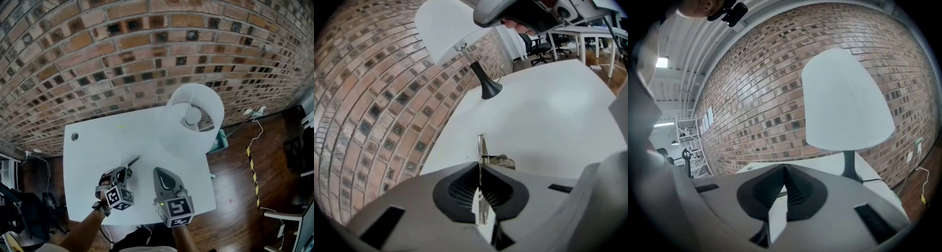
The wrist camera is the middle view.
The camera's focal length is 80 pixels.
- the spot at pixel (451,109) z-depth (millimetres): 435
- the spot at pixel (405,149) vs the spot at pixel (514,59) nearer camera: spot at pixel (405,149)
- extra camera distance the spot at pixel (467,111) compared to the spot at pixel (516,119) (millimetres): 166
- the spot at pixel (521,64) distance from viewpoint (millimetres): 1743
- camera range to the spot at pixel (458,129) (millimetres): 301
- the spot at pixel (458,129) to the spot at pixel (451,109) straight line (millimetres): 183
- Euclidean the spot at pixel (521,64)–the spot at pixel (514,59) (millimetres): 593
